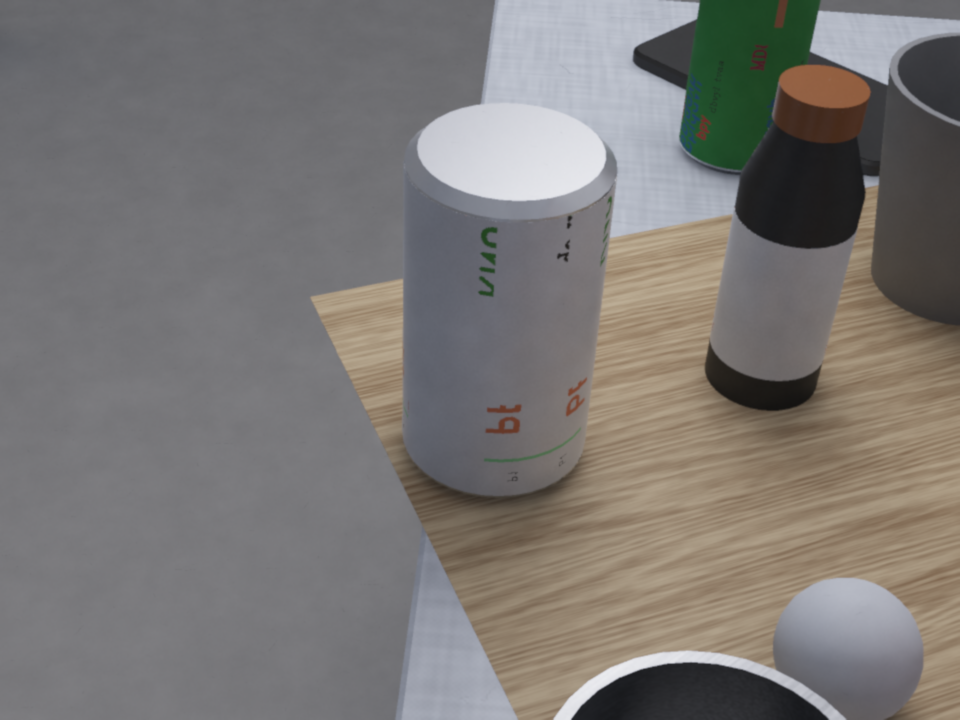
the bottle @ (790, 242) distance from viewpoint:
467 millimeters
the ball @ (851, 647) distance from viewpoint:
380 millimeters
the can @ (502, 294) distance from viewpoint:
413 millimeters
the point at (600, 349) distance from viewpoint:
540 millimeters
the point at (571, 590) distance from viewpoint:
442 millimeters
